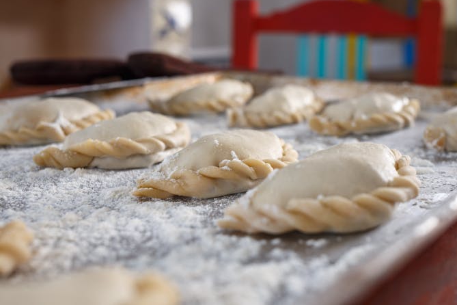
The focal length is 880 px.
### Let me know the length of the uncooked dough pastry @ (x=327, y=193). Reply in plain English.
From one end to the other, the uncooked dough pastry @ (x=327, y=193) is roughly 11.2 centimetres.

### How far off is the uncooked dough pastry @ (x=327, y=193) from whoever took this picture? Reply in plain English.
The uncooked dough pastry @ (x=327, y=193) lies at roughly 48.2 centimetres from the camera.

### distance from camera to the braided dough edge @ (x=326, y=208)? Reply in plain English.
Measured from the camera, the braided dough edge @ (x=326, y=208) is 46.9 centimetres away.

